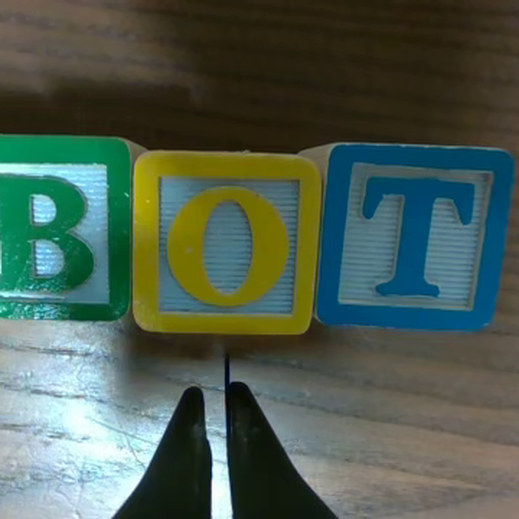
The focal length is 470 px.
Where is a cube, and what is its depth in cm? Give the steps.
Pixel: (417, 202)
Endpoints: (401, 328), (408, 146)
Apparent size = sqrt((408 - 401)^2 + (328 - 146)^2) = 182 px
Real size: about 2.9 cm
Distance = focal length * real size / apparent size = 470 * 2.9 / 182 = 7.5 cm
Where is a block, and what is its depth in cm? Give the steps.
Pixel: (225, 203)
Endpoints: (134, 241), (316, 245)
Apparent size = sqrt((316 - 134)^2 + (245 - 241)^2) = 182 px
Real size: about 2.9 cm
Distance = focal length * real size / apparent size = 470 * 2.9 / 182 = 7.5 cm
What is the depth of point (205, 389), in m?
0.112
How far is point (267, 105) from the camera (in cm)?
10.0
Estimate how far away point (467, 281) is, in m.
0.075
